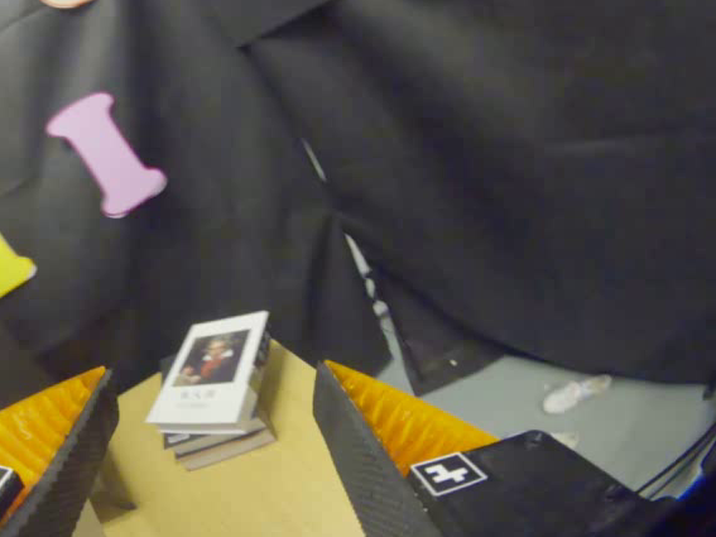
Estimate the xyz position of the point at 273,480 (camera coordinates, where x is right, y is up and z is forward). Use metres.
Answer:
(-0.084, -0.333, 0.483)

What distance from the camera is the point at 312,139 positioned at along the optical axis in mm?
1009

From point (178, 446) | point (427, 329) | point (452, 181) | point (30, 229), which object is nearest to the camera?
point (178, 446)

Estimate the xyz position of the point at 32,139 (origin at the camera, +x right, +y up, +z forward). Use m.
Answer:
(-0.717, 0.327, 0.645)

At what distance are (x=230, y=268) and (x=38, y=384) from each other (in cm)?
55.5

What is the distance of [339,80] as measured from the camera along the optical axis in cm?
86.3

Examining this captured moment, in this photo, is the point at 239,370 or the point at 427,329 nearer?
the point at 239,370

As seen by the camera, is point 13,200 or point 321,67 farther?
point 321,67

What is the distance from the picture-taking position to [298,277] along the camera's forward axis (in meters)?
1.078

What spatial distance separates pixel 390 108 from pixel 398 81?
8.4 cm

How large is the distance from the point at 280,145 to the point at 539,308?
2.877ft

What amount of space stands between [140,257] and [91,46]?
63.1 centimetres

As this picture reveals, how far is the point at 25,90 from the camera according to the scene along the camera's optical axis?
0.610 meters

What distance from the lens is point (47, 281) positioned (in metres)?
0.668

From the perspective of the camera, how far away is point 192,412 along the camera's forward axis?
492 millimetres

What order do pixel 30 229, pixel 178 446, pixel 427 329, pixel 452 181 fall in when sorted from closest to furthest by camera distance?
pixel 178 446
pixel 30 229
pixel 452 181
pixel 427 329

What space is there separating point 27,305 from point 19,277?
0.238 ft

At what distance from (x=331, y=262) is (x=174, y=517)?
0.861 m

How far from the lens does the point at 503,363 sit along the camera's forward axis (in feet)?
4.771

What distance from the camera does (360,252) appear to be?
121.8 centimetres

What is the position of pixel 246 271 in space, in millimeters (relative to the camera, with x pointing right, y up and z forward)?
(-278, -9, 990)

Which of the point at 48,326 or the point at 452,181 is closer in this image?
the point at 48,326

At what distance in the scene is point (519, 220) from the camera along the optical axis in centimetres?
88.7
